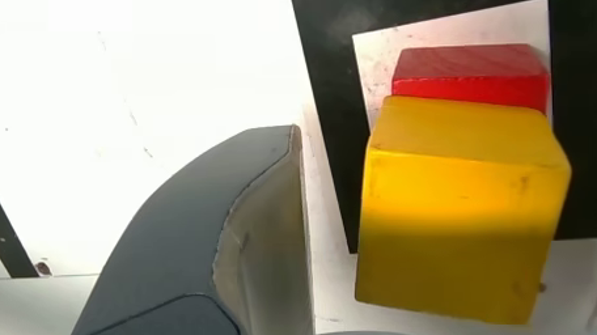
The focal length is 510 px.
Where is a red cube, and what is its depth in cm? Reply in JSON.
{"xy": [487, 73], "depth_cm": 13.6}
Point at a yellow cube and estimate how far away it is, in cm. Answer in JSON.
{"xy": [490, 237], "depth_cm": 10.7}
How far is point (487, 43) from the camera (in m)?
0.17
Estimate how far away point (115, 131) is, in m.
0.22
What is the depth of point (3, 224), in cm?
25.9
